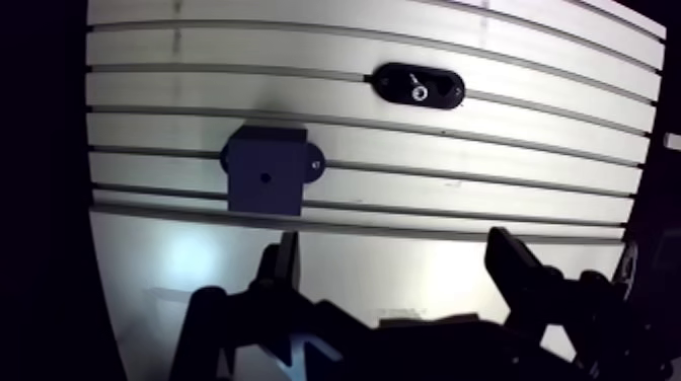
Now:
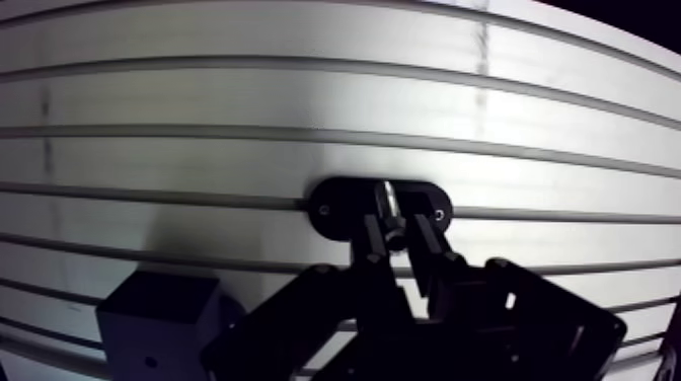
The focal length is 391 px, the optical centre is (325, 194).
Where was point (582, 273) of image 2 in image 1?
[554, 153]
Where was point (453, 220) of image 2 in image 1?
[465, 98]
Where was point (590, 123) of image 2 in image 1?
[558, 47]
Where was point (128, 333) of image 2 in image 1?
[252, 155]
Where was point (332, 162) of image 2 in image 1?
[390, 53]
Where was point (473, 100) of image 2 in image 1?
[479, 23]
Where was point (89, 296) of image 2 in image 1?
[195, 151]
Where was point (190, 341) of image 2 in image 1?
[300, 157]
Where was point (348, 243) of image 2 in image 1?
[401, 105]
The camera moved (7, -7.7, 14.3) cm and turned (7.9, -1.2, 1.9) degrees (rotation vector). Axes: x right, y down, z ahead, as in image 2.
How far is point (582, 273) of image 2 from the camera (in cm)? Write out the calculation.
Same point in image 1: (554, 153)
Lens distortion: too large to triangulate
Depth by eye: about 30.3 cm
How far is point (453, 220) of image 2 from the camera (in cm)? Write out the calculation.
Same point in image 1: (465, 98)
Lens distortion: too large to triangulate
Depth by eye: about 28.5 cm
